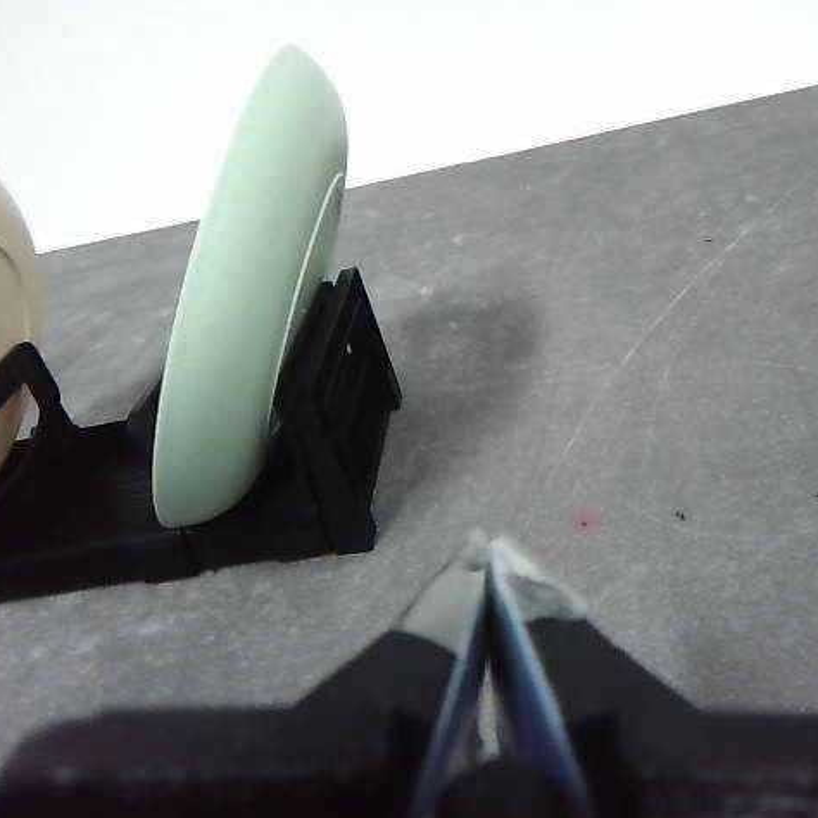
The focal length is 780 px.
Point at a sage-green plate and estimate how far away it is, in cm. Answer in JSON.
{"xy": [259, 259], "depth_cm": 24.2}
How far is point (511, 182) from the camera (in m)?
0.667
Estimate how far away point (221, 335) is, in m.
0.239
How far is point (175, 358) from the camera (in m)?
0.234
